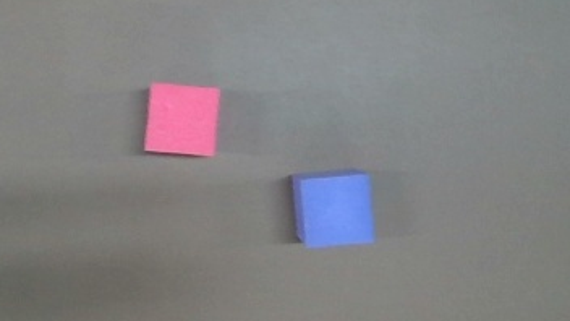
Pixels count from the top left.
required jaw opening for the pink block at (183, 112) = 58 millimetres
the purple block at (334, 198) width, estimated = 65 millimetres
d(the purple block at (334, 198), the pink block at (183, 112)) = 149 millimetres
